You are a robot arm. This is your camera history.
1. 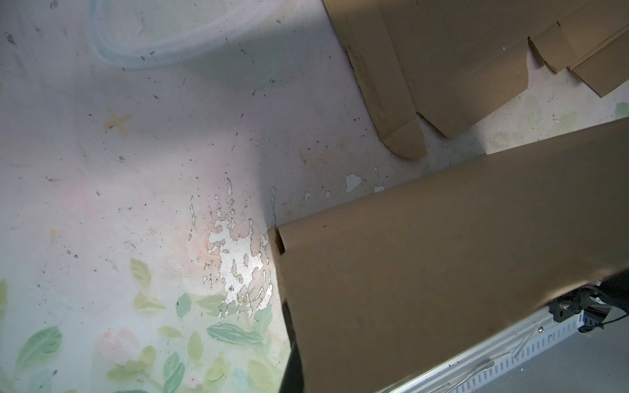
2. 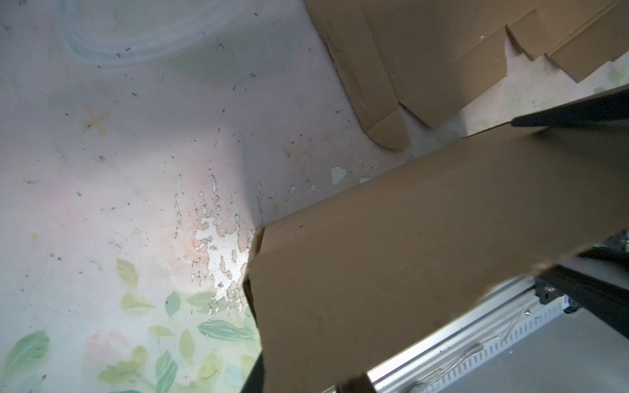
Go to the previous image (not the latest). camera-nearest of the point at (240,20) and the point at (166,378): The point at (240,20)
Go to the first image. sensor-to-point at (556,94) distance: 288 millimeters
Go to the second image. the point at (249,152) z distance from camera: 229 millimeters
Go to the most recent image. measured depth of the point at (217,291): 251 millimeters
